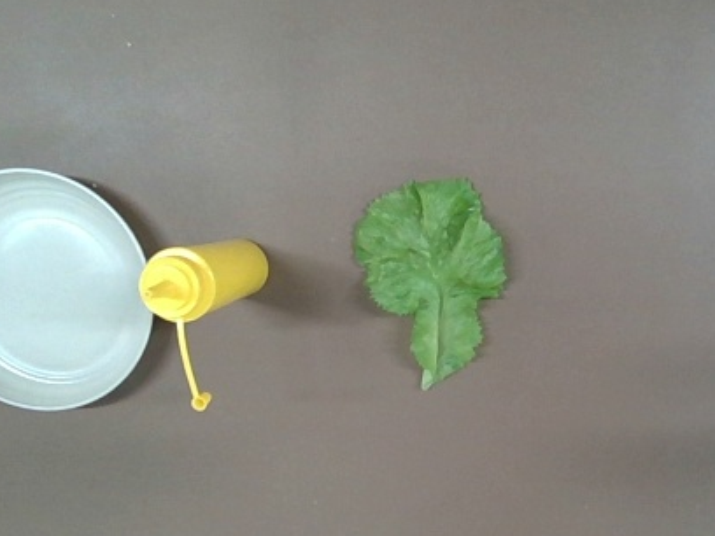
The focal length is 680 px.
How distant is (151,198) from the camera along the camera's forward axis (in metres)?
0.586

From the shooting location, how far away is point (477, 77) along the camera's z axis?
1.762 ft

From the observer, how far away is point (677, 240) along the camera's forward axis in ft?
1.721

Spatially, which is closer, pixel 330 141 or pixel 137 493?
pixel 330 141

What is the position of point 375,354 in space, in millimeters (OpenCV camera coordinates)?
(16, 73, 571)

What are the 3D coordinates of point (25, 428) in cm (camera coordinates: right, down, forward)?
(-29.4, 14.4, 62.5)

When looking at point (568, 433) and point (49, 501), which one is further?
point (49, 501)

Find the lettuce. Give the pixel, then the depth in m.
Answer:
(430, 272), 0.541 m

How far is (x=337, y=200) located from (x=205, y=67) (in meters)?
0.146

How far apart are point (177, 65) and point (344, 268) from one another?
0.679 feet

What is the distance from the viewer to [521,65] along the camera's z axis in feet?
1.743

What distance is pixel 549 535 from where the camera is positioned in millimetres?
563

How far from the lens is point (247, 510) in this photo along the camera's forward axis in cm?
60.2

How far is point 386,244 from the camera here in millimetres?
549

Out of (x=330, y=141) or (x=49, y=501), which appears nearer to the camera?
(x=330, y=141)

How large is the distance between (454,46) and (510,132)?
0.258ft

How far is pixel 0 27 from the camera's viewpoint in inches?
23.23

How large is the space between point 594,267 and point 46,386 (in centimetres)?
47.3
